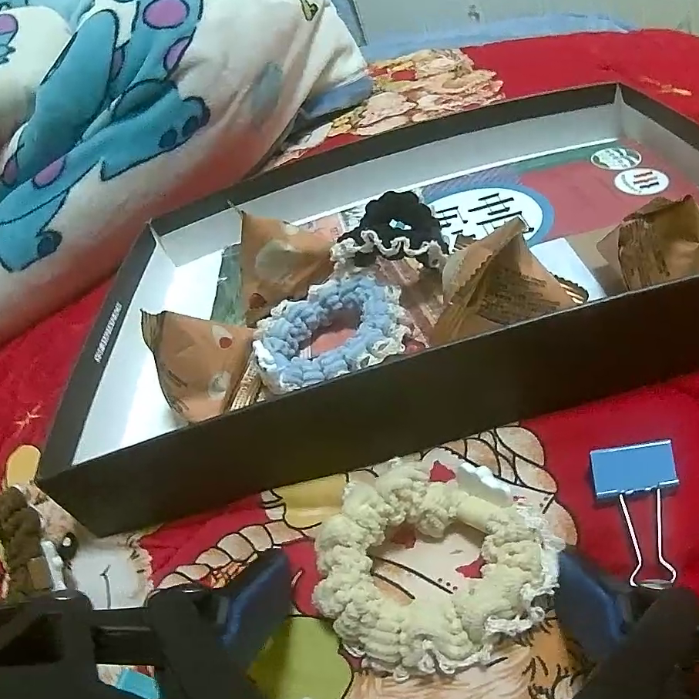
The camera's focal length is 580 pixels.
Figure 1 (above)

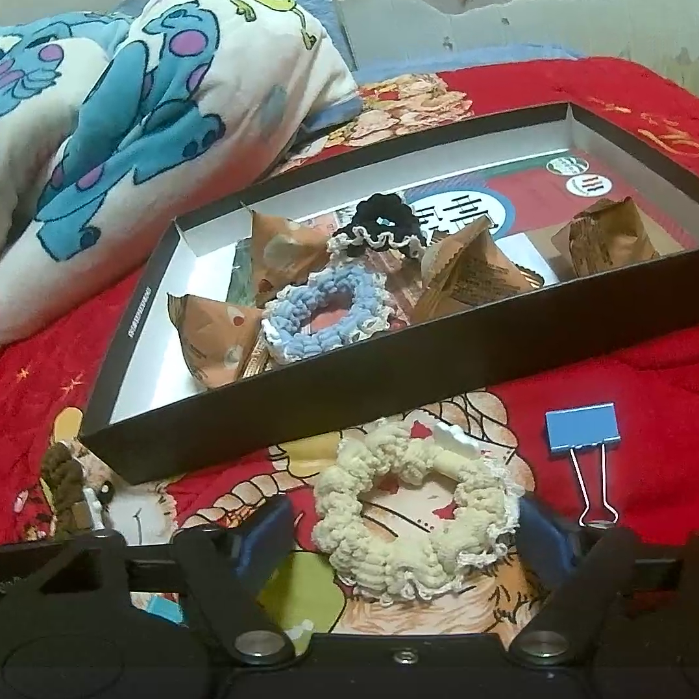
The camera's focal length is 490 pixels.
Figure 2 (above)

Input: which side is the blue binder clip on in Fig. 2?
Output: right
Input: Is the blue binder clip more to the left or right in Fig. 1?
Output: right
